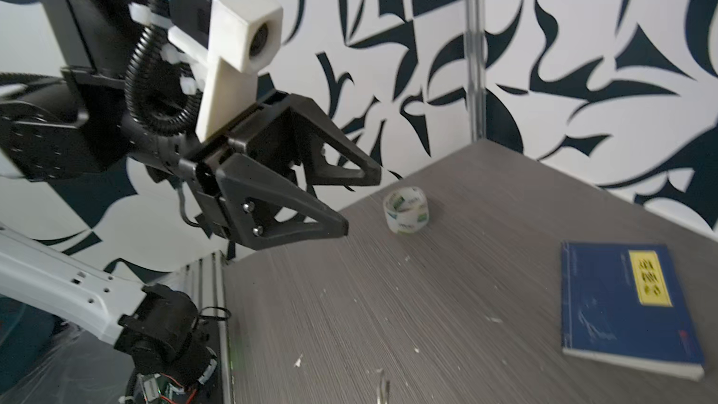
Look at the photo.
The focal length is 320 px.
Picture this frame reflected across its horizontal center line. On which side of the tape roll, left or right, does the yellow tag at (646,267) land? Right.
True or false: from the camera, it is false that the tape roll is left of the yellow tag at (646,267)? False.
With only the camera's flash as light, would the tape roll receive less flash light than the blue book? Yes.
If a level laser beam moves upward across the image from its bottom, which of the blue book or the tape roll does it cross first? The blue book.
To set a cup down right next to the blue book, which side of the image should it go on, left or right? Right.
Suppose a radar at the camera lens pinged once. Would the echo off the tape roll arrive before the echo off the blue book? No.
